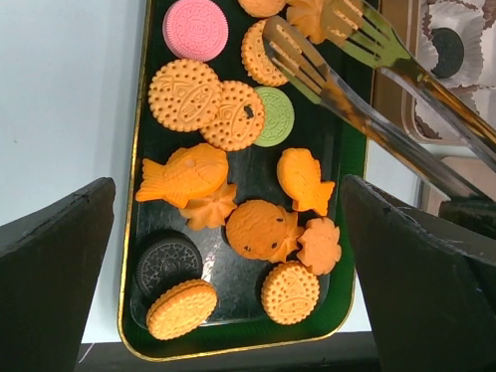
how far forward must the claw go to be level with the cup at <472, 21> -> In the gripper's forward direction, the gap from the tips to the cup at <472, 21> measures 9.1 in.
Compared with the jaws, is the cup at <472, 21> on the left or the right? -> To bring the tool in line with the cup at <472, 21>, nudge it right.
